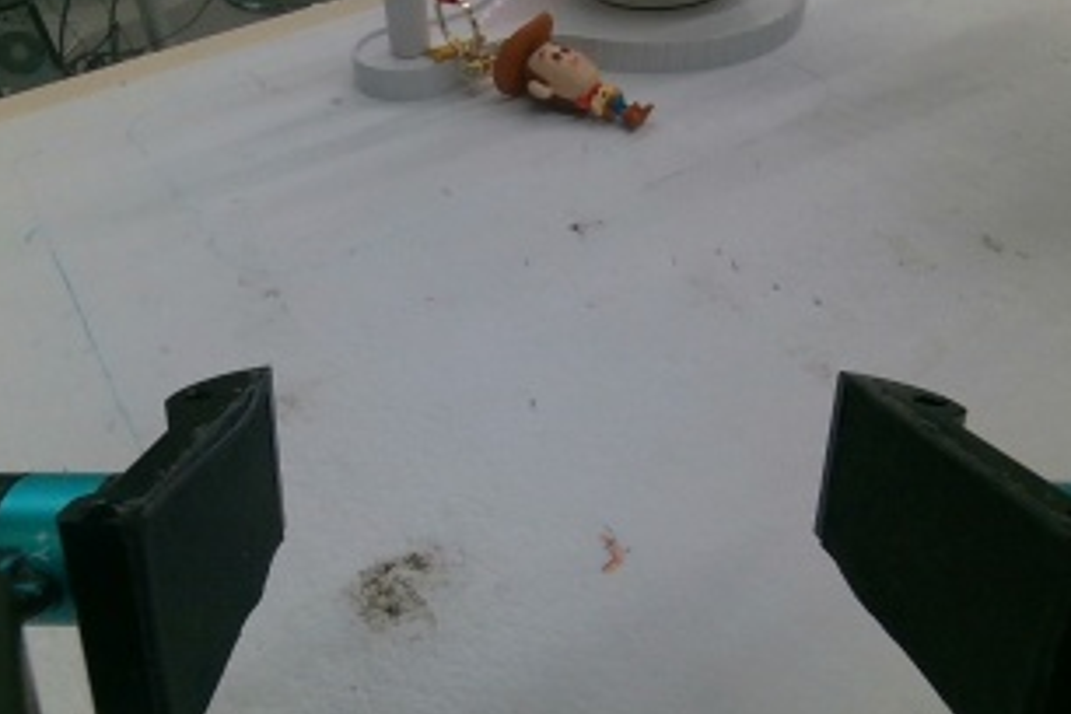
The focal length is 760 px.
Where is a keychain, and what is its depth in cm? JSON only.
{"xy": [533, 68], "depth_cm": 35.0}
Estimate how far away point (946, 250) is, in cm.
27.3
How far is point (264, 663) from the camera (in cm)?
17.7
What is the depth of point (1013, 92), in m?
0.357
